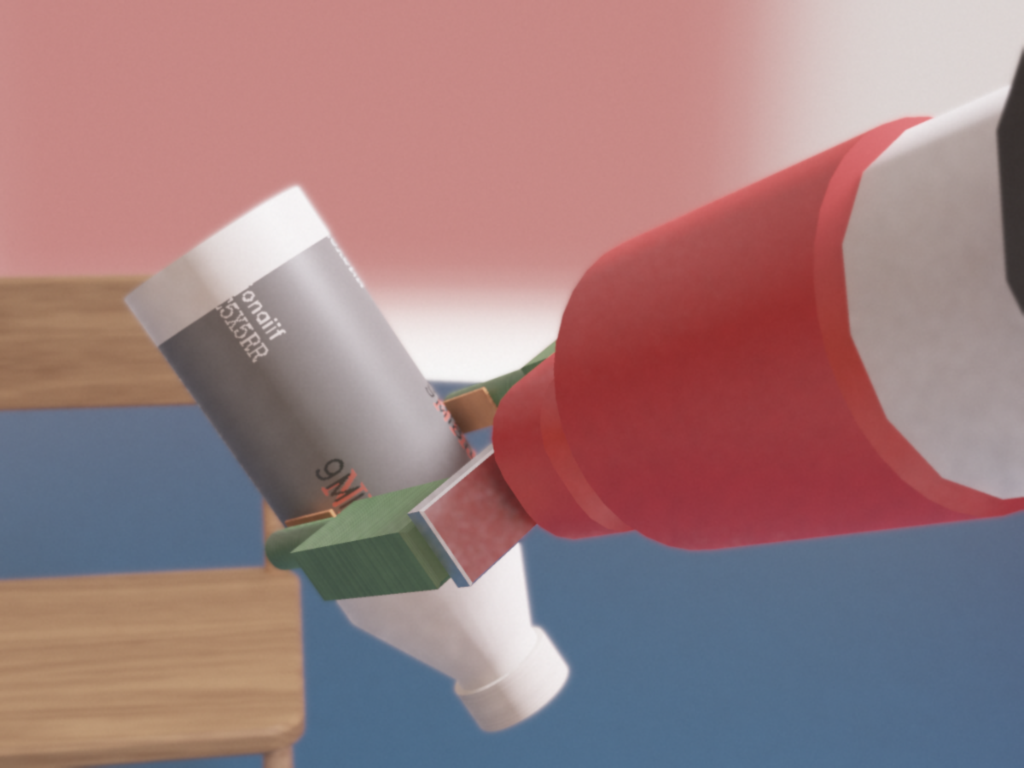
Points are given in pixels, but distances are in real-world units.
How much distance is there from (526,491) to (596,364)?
0.124 feet

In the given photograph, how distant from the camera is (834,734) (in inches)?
87.37

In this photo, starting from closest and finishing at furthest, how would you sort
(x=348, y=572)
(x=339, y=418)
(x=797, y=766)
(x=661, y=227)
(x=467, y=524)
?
1. (x=661, y=227)
2. (x=467, y=524)
3. (x=348, y=572)
4. (x=339, y=418)
5. (x=797, y=766)

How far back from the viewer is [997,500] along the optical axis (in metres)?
0.19

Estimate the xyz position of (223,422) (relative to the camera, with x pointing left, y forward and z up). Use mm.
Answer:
(75, 342, -10)

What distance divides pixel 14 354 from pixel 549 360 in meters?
1.45

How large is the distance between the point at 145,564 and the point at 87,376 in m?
1.34

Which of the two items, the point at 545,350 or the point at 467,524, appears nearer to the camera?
the point at 467,524

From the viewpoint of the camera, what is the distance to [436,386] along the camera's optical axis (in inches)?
167.52

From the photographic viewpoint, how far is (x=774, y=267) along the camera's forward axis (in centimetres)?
18.7

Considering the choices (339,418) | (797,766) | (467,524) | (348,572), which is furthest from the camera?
(797,766)

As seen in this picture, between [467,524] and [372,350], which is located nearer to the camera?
[467,524]

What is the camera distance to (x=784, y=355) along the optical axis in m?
0.18

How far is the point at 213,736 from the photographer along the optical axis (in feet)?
4.33

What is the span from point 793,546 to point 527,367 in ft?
9.10

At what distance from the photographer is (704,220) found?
21.2 cm

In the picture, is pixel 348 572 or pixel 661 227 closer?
pixel 661 227

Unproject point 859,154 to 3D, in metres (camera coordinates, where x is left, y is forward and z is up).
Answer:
(-0.050, 0.187, 0.033)

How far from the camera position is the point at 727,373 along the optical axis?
19.5 cm

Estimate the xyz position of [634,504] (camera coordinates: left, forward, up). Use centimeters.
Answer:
(-2.1, 22.8, -2.1)

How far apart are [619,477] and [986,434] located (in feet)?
0.23

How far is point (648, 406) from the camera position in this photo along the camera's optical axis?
211 millimetres

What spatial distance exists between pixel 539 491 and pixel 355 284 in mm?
122
